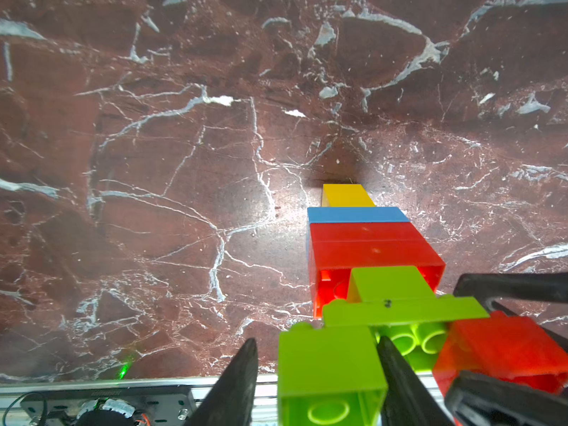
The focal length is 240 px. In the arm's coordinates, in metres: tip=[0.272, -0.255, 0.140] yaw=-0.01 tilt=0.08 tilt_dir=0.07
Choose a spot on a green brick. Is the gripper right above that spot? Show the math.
Green brick: pixel (329, 365)
Going straight down, the gripper lands at: (316, 347)
Gap right in the image ≈ 0.003 m
Gap up in the image ≈ 0.012 m (as if seen from straight overhead; perspective puts the point's pixel below the landing spot)
Image right, in the arm's axes = (cos(yaw), sin(yaw)) = (cos(-0.01), sin(-0.01)) = (1.000, -0.010)
Image up, in the arm's axes = (-sin(yaw), cos(yaw)) = (0.010, 1.000)
Move = gap right * image right + gap up * image up = 0.003 * (1.000, -0.010) + 0.012 * (0.010, 1.000) = (0.003, 0.012) m
Target = tip + move = (0.272, -0.255) + (0.003, 0.012) = (0.275, -0.243) m
Length of the move = sqrt(0.003^2 + 0.012^2) = 0.012 m
Lined up (within 0.02 m)? 0.012 < 0.02, so yes
